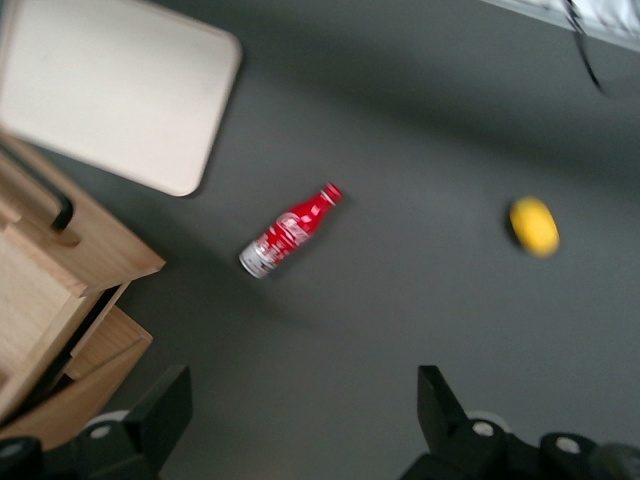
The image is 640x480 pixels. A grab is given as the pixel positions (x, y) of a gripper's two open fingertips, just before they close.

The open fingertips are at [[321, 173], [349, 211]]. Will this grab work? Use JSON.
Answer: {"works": false, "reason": "off_balance"}

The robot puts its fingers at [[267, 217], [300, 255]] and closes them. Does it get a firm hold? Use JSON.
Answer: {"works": true}

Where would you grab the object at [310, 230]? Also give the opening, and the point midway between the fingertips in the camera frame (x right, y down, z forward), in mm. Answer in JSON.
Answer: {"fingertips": [[277, 211], [307, 246]], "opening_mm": 75, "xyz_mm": [-51, -19, 630]}

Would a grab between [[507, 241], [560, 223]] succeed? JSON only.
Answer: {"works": true}

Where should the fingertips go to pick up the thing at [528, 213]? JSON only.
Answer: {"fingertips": [[508, 234], [554, 216]]}

